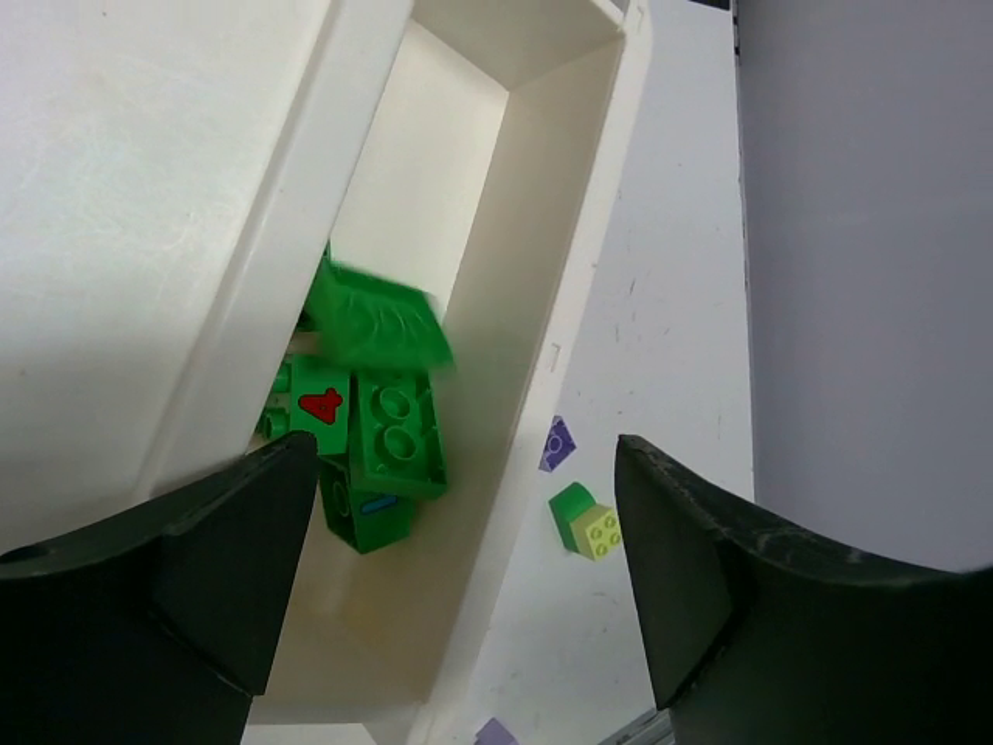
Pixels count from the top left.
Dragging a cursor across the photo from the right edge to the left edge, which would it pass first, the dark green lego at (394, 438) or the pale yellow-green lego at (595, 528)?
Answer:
the pale yellow-green lego
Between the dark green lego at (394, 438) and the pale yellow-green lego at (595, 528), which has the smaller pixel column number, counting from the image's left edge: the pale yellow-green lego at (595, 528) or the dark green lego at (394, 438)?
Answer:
the dark green lego
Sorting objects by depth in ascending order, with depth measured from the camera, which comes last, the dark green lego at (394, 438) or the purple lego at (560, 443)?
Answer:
the purple lego
